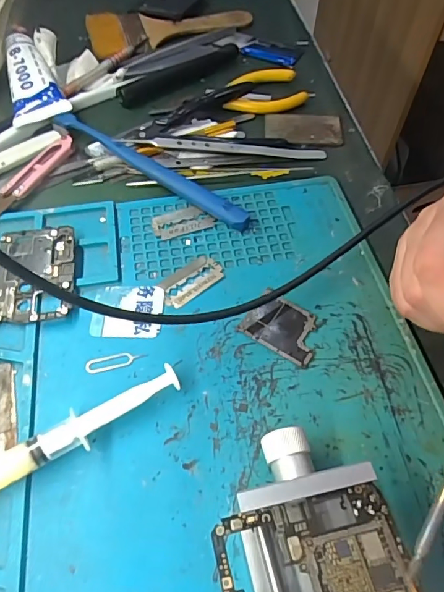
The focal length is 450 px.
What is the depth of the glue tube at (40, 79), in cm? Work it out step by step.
Opposite edges: (20, 28), (42, 121)
Physical span parallel to the image plane ≈ 8.1 cm
Span in pixels = √((42 − 20)² + (121 − 28)²) = 96 px
Distance = focal length × physical span ÷ span in pixels = 450 × 8.1 ÷ 96 = 38.0 cm
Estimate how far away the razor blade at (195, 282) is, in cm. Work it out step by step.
Opposite edges: (165, 303), (221, 265)
Physical span parallel to the image plane ≈ 4.2 cm
Span in pixels = √((221 − 165)² + (303 − 265)²) = 68 px
Distance = focal length × physical span ÷ span in pixels = 450 × 4.2 ÷ 68 = 27.8 cm
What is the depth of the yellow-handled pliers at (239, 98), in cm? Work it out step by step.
Opposite edges: (156, 118), (309, 97)
Physical span parallel to the image plane ≈ 12.9 cm
Span in pixels = √((309 − 156)² + (118 − 97)²) = 154 px
Distance = focal length × physical span ÷ span in pixels = 450 × 12.9 ÷ 154 = 37.7 cm
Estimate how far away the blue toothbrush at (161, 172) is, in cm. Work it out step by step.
Opposite edges: (60, 114), (249, 224)
Physical span parallel to the image plane ≈ 15.7 cm
Span in pixels = √((249 − 60)² + (224 − 114)²) = 219 px
Distance = focal length × physical span ÷ span in pixels = 450 × 15.7 ÷ 219 = 32.3 cm
